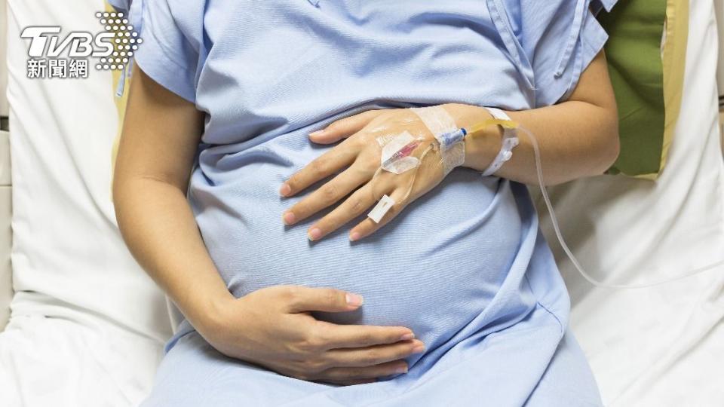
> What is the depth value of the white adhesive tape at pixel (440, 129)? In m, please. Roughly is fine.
Approx. 0.88 meters
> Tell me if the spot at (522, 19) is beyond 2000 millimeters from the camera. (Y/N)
N
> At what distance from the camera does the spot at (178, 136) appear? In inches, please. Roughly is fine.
Approx. 38 inches
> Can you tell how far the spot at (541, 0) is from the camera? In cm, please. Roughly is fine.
Approx. 94 centimeters
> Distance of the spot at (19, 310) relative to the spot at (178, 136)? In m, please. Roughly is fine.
Approx. 0.33 meters
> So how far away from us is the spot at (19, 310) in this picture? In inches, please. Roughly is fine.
Approx. 46 inches
